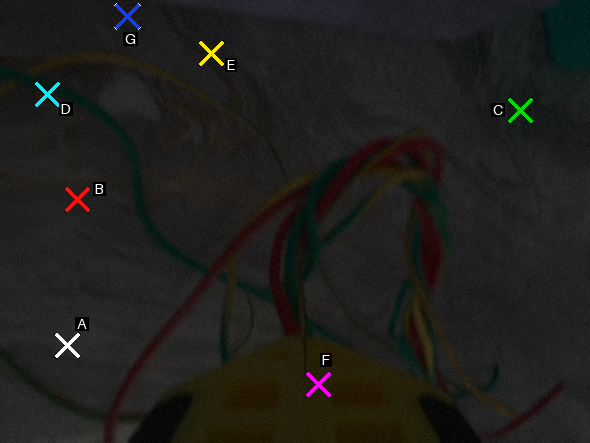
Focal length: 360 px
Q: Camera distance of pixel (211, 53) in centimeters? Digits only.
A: 15.0
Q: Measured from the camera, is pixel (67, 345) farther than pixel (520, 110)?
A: no
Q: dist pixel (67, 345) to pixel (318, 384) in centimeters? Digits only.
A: 10.8
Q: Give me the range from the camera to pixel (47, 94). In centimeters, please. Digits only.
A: 12.7
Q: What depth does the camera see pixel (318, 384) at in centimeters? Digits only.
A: 6.7
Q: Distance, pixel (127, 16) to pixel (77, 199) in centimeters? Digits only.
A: 7.2
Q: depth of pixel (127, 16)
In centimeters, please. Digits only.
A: 13.7
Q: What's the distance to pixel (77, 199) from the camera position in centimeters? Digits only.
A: 13.1
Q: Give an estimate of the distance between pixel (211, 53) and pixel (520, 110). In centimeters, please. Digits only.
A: 19.4
